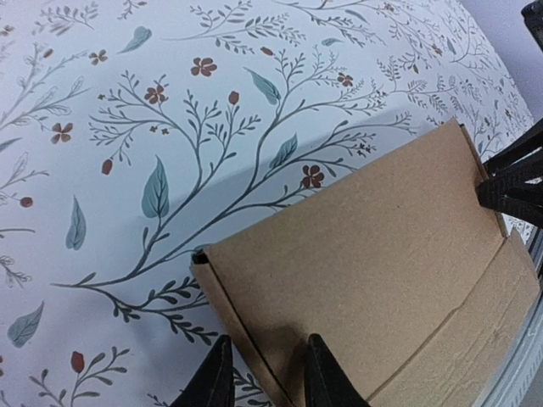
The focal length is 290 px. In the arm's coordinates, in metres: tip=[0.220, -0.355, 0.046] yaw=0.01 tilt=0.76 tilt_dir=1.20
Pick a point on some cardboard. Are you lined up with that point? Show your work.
Cardboard: at (391, 264)
Where the gripper would land, going straight down: (270, 348)
Error right in the image ≈ 0.052 m
Error up in the image ≈ 0.029 m
Image right, in the arm's axes = (cos(yaw), sin(yaw)) = (cos(0.01), sin(0.01)) = (1.000, 0.010)
Image up, in the arm's axes = (-sin(yaw), cos(yaw)) = (-0.010, 1.000)
Move = error right × image right + error up × image up = 0.052 × (1.000, 0.010) + 0.029 × (-0.010, 1.000) = (0.052, 0.030) m
New position = tip + move = (0.220, -0.355) + (0.052, 0.030) = (0.272, -0.325) m
Length of the move = √(0.052² + 0.030²) = 0.060 m
Lined up (within 0.02 m)? 0.060 ≥ 0.02, so no
